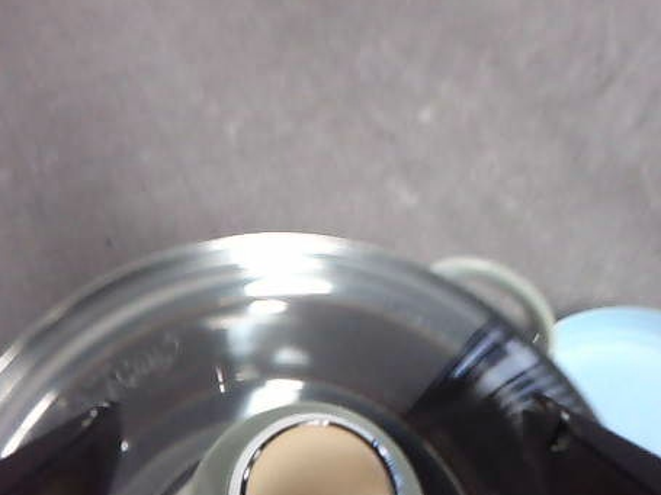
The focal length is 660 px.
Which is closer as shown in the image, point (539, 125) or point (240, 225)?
point (240, 225)

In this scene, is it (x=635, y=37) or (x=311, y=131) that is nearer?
(x=311, y=131)

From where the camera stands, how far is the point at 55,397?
241 millimetres

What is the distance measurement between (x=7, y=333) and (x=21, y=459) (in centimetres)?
32.4

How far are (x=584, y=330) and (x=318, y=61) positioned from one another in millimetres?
303

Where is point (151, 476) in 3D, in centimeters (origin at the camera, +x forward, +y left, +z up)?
(27.1, 7.5, -9.6)

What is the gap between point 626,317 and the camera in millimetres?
429

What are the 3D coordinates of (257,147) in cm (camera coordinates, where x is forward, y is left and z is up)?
(49.7, 5.4, 7.5)

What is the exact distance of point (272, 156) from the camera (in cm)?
49.4

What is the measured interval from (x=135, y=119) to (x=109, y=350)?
283 millimetres

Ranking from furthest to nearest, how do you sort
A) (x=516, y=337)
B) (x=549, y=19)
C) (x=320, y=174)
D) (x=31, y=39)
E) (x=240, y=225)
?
(x=549, y=19)
(x=31, y=39)
(x=320, y=174)
(x=240, y=225)
(x=516, y=337)

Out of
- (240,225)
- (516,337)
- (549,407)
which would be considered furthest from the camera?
(240,225)

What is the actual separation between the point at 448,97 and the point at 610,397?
0.273 metres

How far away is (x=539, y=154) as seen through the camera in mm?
532

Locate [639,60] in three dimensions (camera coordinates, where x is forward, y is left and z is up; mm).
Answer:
(618, -282, 170)

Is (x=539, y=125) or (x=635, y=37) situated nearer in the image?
(x=539, y=125)

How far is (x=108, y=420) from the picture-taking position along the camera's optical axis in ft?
0.389

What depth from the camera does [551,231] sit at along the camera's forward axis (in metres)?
0.487

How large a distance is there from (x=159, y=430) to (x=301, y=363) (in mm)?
66

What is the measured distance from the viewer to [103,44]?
54.0cm

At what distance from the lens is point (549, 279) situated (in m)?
0.463

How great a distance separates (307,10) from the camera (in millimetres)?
598

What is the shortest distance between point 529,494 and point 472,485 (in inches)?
1.08
